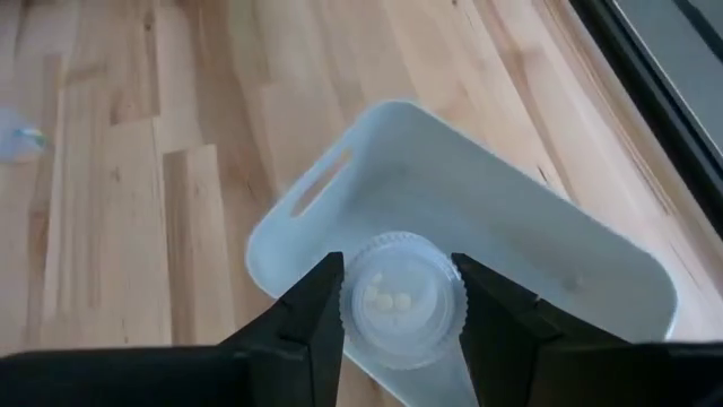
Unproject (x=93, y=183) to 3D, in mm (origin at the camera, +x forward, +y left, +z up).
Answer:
(293, 223, 17)

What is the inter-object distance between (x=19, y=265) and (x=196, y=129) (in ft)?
0.531

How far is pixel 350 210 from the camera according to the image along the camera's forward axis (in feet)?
0.902

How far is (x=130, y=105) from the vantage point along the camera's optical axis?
0.322 m

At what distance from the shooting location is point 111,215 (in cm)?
28.3

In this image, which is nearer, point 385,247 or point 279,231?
point 385,247

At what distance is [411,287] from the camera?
3.55 inches

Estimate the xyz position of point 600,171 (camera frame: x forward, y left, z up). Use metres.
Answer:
(0.295, -0.189, 0.027)

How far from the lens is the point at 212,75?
1.095 ft

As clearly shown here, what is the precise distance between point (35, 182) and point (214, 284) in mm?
178

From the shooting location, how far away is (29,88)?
0.328 m

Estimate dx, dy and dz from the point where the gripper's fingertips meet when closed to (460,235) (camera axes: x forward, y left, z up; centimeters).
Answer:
(16.5, -5.9, -0.5)

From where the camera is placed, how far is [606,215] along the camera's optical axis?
280 millimetres

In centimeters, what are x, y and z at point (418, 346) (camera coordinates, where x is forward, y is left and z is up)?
(9.0, -1.3, -3.5)

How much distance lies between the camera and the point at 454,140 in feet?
0.728

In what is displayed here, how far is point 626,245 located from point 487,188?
0.262 ft

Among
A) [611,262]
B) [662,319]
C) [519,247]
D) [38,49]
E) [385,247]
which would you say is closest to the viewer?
[385,247]

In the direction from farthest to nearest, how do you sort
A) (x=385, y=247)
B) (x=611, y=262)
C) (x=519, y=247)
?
1. (x=519, y=247)
2. (x=611, y=262)
3. (x=385, y=247)

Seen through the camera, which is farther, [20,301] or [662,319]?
[20,301]

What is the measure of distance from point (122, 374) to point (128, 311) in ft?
0.892

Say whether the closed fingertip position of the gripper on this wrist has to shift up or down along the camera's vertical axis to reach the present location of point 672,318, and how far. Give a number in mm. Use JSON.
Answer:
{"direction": "down", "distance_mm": 36}

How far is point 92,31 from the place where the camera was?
0.354 metres

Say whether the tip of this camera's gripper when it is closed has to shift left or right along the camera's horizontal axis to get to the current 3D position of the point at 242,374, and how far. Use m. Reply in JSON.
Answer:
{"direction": "left", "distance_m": 0.023}

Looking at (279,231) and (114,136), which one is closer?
(279,231)

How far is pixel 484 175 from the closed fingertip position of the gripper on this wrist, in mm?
136

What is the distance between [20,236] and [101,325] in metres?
0.102

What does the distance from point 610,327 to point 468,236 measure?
0.104m
